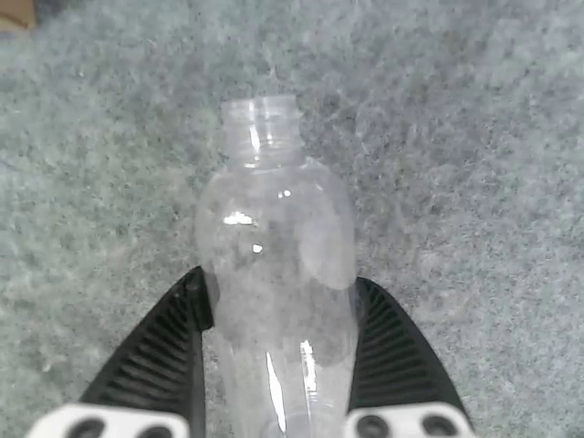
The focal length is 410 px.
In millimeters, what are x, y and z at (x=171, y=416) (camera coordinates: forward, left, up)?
(77, 22, -37)

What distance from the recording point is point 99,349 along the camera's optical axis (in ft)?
0.531

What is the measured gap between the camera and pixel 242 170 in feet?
0.472

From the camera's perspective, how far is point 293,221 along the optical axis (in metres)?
0.147

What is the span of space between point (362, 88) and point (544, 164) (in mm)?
84

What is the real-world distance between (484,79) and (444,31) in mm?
24

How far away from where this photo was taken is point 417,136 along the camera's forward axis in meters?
0.160

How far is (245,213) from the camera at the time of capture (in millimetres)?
146

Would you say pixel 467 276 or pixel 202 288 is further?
pixel 467 276

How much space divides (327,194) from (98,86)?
87 mm

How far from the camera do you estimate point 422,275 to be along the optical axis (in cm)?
17.5

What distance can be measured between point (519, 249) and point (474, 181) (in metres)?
0.039

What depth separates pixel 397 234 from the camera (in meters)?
0.169

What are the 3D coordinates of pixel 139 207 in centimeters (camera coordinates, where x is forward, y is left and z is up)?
(15.1, 5.5, 0.3)

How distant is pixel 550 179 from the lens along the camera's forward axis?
17.3cm

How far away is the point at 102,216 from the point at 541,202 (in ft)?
0.576

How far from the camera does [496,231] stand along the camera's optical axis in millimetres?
175

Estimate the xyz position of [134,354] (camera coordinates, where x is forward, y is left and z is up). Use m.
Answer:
(0.092, 0.034, -0.030)

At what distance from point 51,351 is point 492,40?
20.4cm

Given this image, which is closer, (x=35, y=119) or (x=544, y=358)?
(x=35, y=119)
